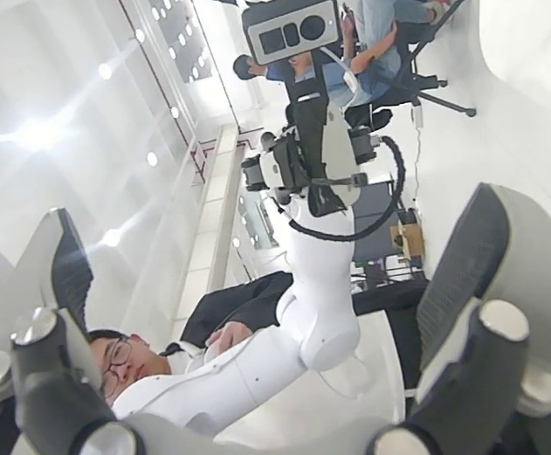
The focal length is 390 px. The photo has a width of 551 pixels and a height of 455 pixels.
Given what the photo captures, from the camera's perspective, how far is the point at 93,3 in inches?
210.02

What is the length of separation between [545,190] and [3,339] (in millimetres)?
2151

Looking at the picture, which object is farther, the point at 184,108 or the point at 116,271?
the point at 184,108

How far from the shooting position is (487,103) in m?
2.139

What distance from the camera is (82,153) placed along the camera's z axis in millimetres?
5124

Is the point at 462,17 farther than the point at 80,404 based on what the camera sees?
Yes

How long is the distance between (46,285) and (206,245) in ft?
21.122

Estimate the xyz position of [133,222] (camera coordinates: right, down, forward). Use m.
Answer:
(-2.134, -0.114, 5.722)

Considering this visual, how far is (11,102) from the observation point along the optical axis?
14.295ft

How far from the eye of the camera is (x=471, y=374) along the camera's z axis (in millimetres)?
71

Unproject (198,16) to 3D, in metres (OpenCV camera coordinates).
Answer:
(-1.317, -3.611, 6.154)

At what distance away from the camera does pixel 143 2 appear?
6.027 metres

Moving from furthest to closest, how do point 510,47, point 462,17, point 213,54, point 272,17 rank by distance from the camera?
point 213,54 > point 462,17 > point 510,47 > point 272,17

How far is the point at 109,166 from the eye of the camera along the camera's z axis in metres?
5.483

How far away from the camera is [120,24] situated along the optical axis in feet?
19.307

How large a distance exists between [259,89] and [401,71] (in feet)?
15.691

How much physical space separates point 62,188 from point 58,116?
94.4 centimetres

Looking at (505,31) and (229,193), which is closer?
(505,31)

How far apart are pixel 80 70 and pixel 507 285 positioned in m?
6.182

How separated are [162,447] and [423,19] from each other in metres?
2.647

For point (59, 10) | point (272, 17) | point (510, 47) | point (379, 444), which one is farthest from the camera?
point (59, 10)

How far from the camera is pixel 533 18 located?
36.5 cm

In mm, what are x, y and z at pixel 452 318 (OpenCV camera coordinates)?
(36, 18, 84)
